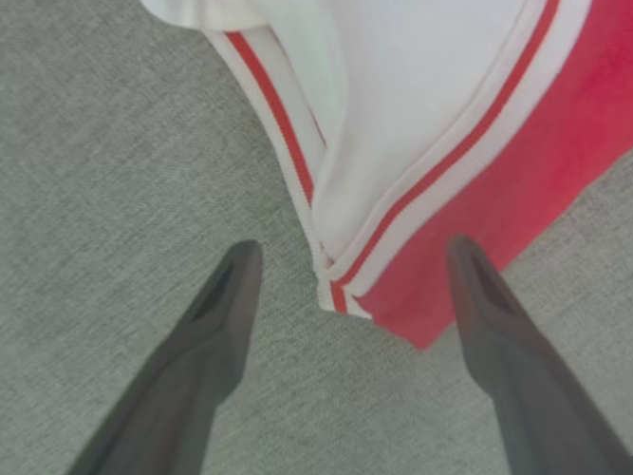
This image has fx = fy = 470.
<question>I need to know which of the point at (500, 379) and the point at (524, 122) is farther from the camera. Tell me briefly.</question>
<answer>Farther: the point at (524, 122)</answer>
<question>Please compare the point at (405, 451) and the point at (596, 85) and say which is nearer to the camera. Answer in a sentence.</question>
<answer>The point at (596, 85) is closest.</answer>
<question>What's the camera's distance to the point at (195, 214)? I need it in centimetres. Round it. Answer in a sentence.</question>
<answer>It's roughly 15cm from the lens.</answer>
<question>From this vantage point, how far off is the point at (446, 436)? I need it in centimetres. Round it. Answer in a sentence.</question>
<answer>The camera is 17cm from the point at (446, 436).</answer>
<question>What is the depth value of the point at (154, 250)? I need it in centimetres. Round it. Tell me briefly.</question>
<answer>Around 15cm.</answer>
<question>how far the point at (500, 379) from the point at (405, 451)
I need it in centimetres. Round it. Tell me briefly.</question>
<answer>Estimated: 11cm.</answer>
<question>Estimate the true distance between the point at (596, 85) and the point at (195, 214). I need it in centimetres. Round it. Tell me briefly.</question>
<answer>13cm or so.</answer>
